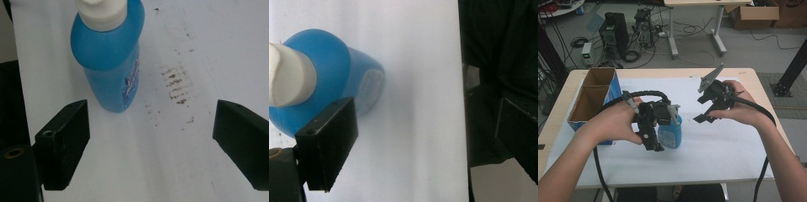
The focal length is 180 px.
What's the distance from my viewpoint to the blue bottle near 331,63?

~116 mm

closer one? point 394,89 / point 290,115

point 290,115

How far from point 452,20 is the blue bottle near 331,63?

~217 mm

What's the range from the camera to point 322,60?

~112 mm

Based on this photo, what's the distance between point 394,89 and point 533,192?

~1030 mm

